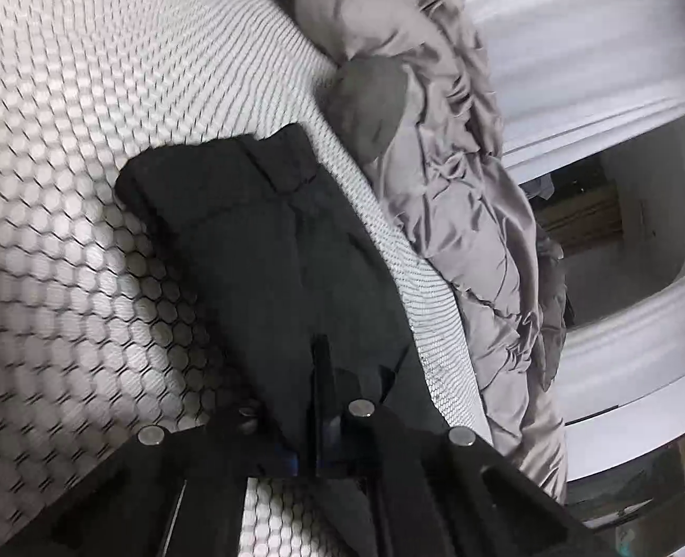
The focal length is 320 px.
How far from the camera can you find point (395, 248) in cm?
37.4

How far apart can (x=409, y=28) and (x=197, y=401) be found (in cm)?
55.7

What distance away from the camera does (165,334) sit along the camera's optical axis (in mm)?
111

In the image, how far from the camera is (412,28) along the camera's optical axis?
1.311ft

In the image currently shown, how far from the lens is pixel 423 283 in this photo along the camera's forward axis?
0.439 metres

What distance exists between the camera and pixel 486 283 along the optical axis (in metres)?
0.591

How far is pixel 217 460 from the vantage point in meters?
0.061

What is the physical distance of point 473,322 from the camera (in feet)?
1.967

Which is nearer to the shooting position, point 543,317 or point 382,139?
point 382,139

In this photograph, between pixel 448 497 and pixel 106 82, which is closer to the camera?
pixel 448 497

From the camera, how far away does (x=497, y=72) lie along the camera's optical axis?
4.674ft

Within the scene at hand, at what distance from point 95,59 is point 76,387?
6.14 inches

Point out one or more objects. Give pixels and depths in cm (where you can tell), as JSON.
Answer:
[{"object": "mattress", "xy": [27, 140]}, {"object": "crumpled grey duvet", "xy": [448, 166], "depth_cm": 48.9}]

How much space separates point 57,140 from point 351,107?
1.062ft

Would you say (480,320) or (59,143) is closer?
(59,143)

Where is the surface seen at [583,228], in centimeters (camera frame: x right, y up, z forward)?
(330.4, 61.6, 346.9)

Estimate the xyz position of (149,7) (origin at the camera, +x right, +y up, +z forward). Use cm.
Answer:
(-13.0, 19.3, 13.6)

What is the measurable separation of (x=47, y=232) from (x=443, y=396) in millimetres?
427
